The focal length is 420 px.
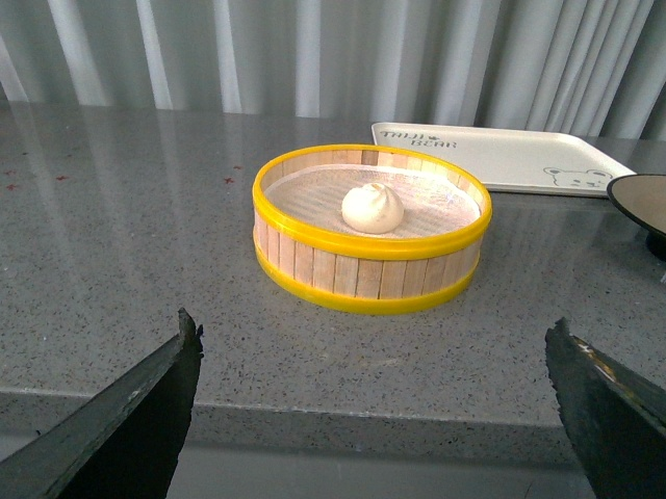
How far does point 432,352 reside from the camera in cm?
29.5

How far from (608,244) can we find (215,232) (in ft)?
1.38

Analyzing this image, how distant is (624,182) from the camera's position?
47.5 cm

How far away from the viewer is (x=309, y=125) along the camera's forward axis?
0.78 meters

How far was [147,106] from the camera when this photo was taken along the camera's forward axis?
84.2cm

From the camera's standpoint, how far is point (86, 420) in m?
0.07

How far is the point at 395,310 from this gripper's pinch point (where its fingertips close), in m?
0.23

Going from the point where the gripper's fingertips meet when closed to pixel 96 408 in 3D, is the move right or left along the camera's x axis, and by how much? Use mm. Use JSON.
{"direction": "left", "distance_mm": 49}

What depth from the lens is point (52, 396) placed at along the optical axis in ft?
0.83

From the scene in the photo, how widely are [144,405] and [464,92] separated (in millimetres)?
826

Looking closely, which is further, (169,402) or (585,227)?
(585,227)

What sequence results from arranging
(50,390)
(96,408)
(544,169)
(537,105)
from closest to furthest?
(96,408), (50,390), (544,169), (537,105)

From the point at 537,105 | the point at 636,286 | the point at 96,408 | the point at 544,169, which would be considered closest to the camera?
the point at 96,408

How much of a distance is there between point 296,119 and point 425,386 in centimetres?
66.4

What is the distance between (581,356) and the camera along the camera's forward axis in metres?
0.09

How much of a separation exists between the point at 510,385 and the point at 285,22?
72.9 cm

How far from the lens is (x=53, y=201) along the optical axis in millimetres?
465

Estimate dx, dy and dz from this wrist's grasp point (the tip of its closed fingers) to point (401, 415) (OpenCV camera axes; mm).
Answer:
(33, 75, 149)

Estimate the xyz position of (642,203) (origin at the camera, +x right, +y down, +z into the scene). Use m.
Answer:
(0.351, -0.059, 0.465)

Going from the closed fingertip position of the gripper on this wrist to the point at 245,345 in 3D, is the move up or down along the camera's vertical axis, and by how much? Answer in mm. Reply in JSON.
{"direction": "down", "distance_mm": 42}

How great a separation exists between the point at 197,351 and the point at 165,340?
0.716 ft

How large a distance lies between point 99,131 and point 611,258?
763mm

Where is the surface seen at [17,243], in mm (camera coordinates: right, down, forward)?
(-299, -11, 390)

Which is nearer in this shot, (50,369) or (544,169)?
(50,369)

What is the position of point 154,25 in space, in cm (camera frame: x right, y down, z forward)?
(-31.6, -40.9, 73.1)

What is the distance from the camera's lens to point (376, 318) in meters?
0.32

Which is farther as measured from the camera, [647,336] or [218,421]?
[647,336]
